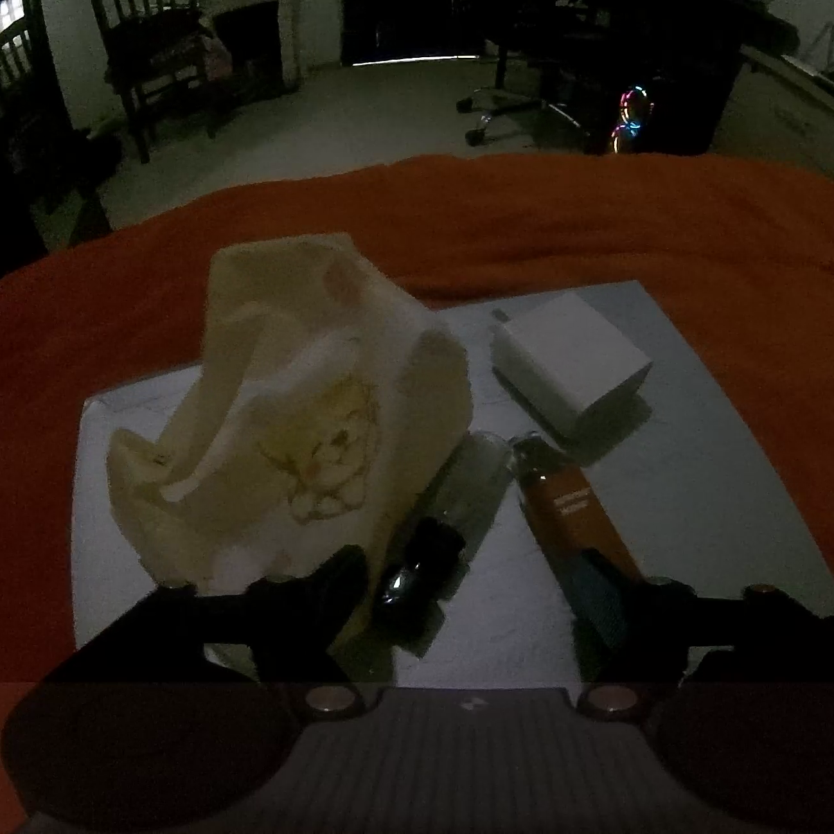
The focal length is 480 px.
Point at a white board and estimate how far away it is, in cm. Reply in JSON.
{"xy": [683, 513], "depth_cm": 20.5}
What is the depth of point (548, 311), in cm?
23.1
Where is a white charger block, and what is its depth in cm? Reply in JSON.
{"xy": [567, 359], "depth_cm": 21.5}
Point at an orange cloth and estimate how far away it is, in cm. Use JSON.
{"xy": [702, 243], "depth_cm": 37.7}
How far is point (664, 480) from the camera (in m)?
0.213
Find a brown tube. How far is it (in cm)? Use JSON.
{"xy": [570, 507], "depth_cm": 17.7}
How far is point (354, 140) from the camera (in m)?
1.416
